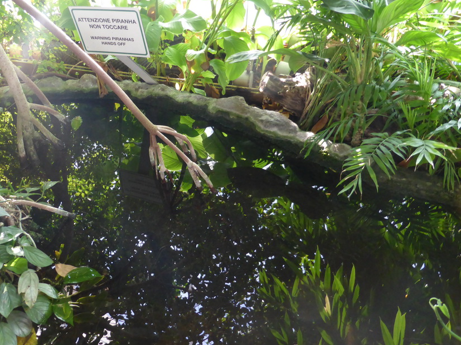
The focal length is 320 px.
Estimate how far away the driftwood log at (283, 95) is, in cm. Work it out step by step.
Opposite edges: (259, 89), (312, 89)
Physical size ≈ 27.9 cm
Size in the image = 312 - 259 = 53 px
Depth = focal length * physical size / size in the image = 320 * 27.9 / 53 = 168.5 cm
